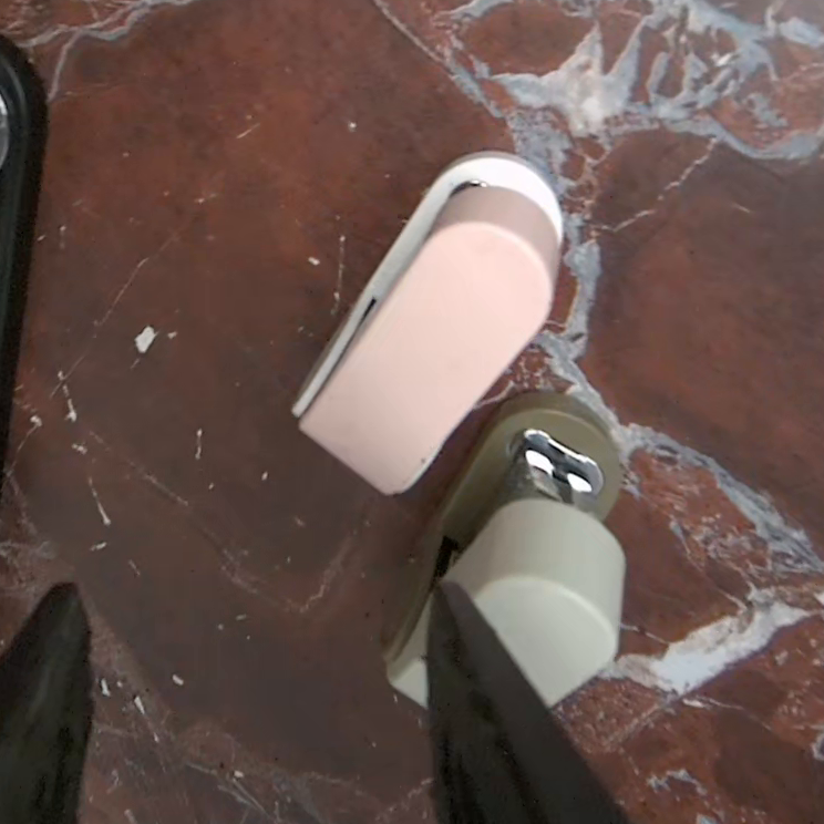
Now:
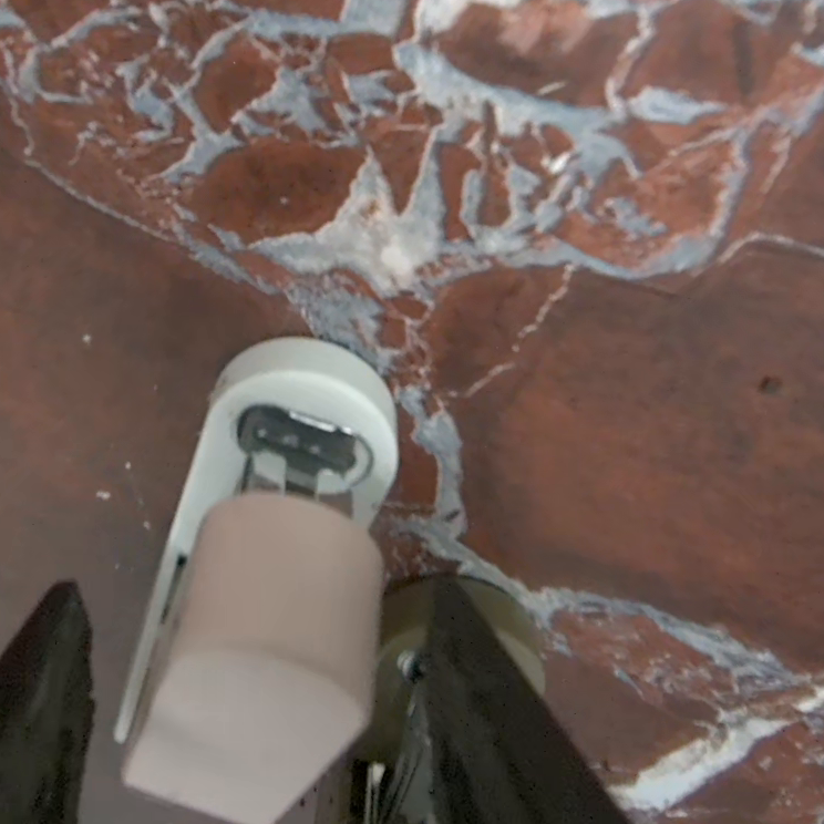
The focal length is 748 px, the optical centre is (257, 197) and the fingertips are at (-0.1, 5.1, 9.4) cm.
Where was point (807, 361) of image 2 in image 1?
out of view
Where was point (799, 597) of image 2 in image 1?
out of view
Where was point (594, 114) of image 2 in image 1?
[754, 29]
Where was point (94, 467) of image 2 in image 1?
[316, 235]
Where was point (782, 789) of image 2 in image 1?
[791, 692]
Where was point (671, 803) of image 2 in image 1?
[690, 688]
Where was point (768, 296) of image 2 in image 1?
out of view
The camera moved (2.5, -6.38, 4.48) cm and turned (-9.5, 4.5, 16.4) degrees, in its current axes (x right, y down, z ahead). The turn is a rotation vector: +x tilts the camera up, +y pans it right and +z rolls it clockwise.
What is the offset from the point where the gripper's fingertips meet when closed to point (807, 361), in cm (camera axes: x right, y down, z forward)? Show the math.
In image 1: out of view, so can't triangulate
Depth ≈ 9.7 cm
Right of the camera = (x - centre x) · depth / focal length = (807 - 257) · 9.7 / 748 = 7.1 cm
Down from the camera = (y - centre y) · depth / focal length = (361 - 197) · 9.7 / 748 = 2.1 cm
Offset = (right, down, depth) - fingertips = (7.1, 2.1, 9.7) - (-0.1, 5.1, 9.4) = (7.2, -3.0, 0.3) cm
Between the fingers? no
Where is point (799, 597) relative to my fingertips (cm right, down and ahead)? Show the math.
In image 1: out of view, so can't triangulate
Depth ≈ 11.4 cm
Right of the camera ≈ 8.3 cm
Down from the camera ≈ 5.7 cm
Offset = (right, down, depth) - fingertips = (8.3, 5.7, 11.4) - (-0.1, 5.1, 9.4) = (8.4, 0.6, 2.0) cm
Between the fingers? no
